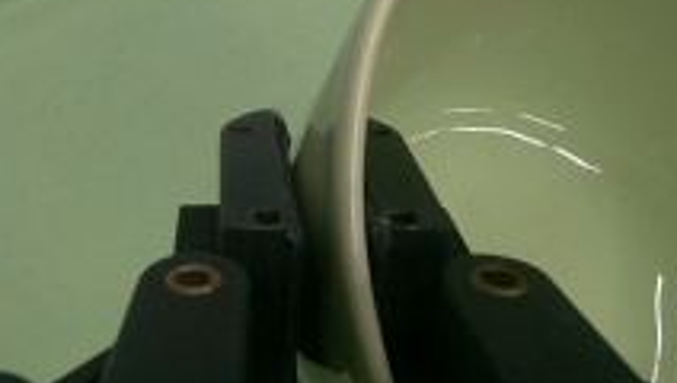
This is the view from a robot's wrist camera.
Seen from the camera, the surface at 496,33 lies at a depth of 15.4 cm.
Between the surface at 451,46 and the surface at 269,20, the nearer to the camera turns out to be the surface at 451,46.
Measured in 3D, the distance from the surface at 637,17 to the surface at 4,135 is 14.3 cm.
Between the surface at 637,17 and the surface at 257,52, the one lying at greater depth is the surface at 257,52.
